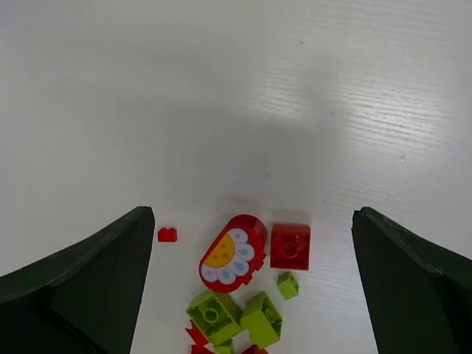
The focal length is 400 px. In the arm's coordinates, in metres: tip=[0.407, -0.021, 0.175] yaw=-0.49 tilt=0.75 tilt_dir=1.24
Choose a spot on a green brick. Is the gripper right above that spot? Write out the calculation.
Green brick: at (214, 312)
Going straight down, the gripper lands at: (287, 155)
Error right in the picture ~ -0.061 m
Error up in the picture ~ -0.138 m
Picture right, in the arm's axes = (cos(yaw), sin(yaw)) = (cos(-0.49), sin(-0.49)) = (0.882, -0.471)
Picture up, in the arm's axes = (-sin(yaw), cos(yaw)) = (0.471, 0.882)
Move = error right * picture right + error up * picture up = -0.061 * (0.882, -0.471) + (-0.138) * (0.471, 0.882) = (-0.119, -0.093) m
New position = tip + move = (0.407, -0.021) + (-0.119, -0.093) = (0.288, -0.114) m
Length of the move = sqrt((-0.119)**2 + (-0.093)**2) = 0.151 m
Lined up (within 0.02 m)? 0.151 >= 0.02, so no
